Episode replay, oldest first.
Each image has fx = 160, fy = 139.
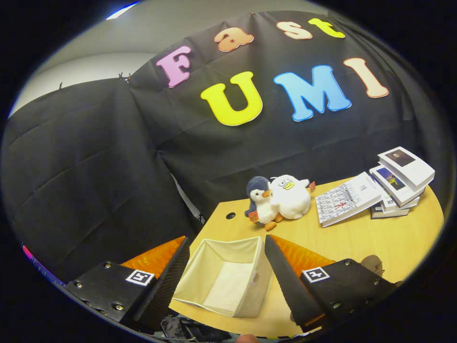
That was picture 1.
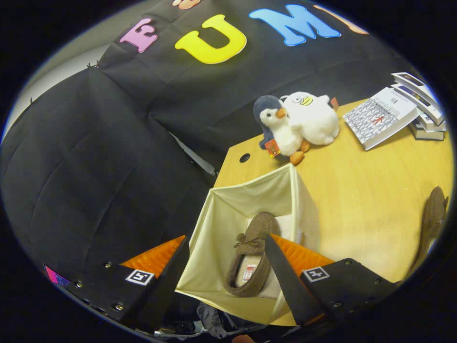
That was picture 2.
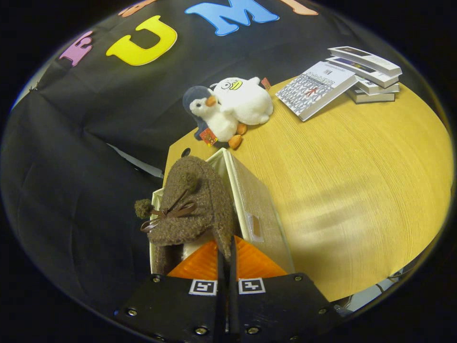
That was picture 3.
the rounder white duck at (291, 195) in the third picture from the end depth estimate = 0.53 m.
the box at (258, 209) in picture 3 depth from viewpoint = 0.21 m.
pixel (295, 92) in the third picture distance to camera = 0.39 m.
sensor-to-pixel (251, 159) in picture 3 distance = 0.43 m.
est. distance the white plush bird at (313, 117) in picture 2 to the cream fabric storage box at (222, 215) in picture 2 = 0.37 m.
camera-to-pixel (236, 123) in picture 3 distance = 0.46 m.
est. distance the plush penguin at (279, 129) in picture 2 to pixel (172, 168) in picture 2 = 0.67 m.
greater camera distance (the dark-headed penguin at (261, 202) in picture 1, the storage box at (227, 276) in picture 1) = The dark-headed penguin.
